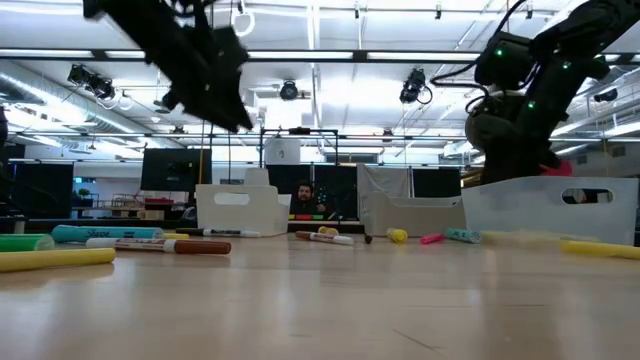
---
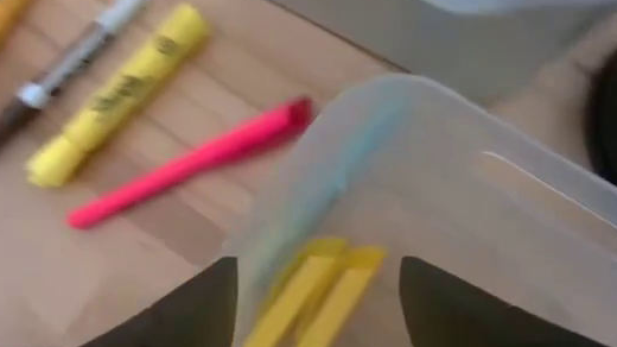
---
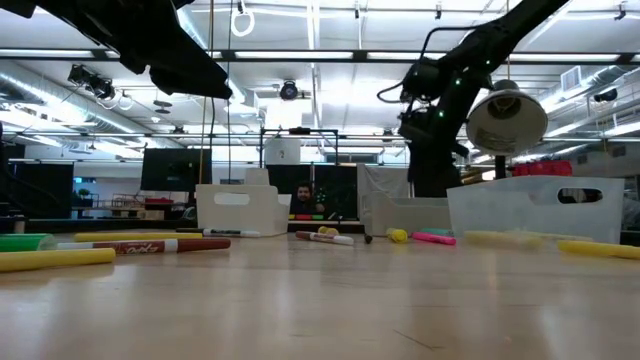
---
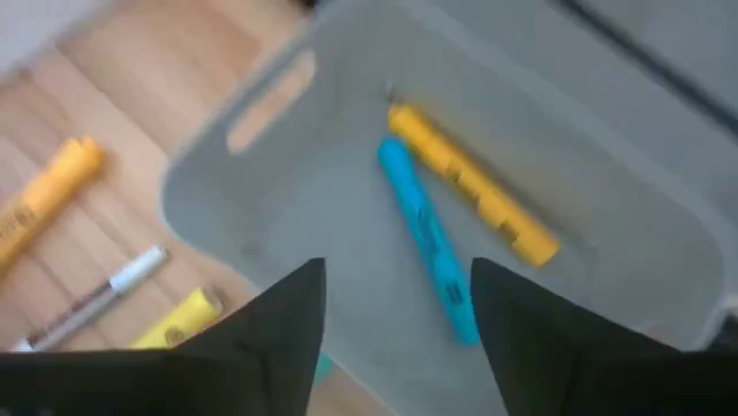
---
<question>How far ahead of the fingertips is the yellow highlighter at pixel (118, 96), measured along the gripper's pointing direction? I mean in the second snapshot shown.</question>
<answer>4.3 inches</answer>
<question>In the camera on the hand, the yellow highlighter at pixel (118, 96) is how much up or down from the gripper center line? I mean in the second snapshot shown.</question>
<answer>1.6 inches up</answer>
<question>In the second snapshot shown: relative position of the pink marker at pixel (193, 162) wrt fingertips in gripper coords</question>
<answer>2.2 inches to the left, 0.4 inches up and 3.7 inches forward</answer>
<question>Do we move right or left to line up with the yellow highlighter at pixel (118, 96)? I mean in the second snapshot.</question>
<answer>Left</answer>
